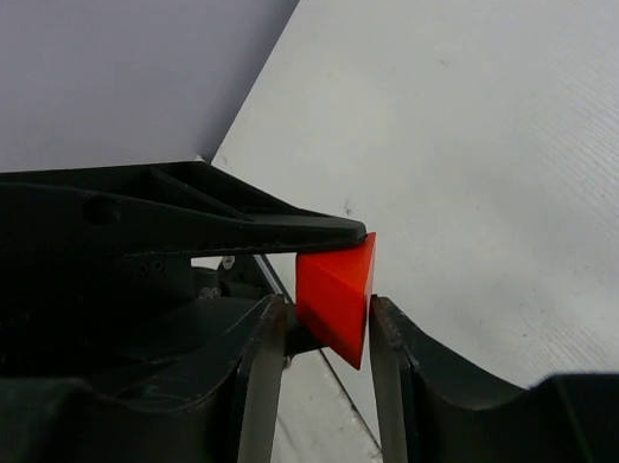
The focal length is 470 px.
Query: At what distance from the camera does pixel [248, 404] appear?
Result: 9.3 cm
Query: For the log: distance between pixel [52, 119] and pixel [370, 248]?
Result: 62.9 cm
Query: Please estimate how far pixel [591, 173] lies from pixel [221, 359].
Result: 36.5 cm
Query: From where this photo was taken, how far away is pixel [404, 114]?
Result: 49.5 cm
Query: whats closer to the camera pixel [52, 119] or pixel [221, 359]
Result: pixel [221, 359]
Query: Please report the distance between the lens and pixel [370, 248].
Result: 15.3 cm
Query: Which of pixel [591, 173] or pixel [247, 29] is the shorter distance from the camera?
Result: pixel [591, 173]
